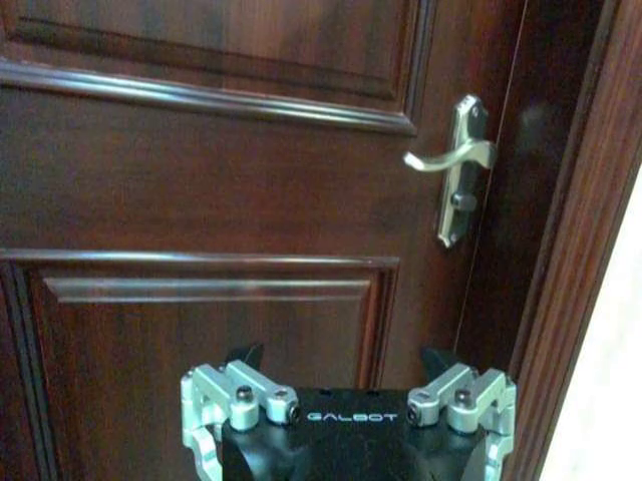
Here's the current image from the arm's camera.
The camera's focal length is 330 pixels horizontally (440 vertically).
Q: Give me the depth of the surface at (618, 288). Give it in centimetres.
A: About 38.6 cm.
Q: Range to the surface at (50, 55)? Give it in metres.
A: About 0.297 m.
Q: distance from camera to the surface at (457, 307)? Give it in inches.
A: About 18.7 in.
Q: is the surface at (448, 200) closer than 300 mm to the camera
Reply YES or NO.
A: NO.
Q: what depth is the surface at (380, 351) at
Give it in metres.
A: About 0.467 m.
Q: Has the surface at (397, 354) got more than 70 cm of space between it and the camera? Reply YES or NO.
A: NO.
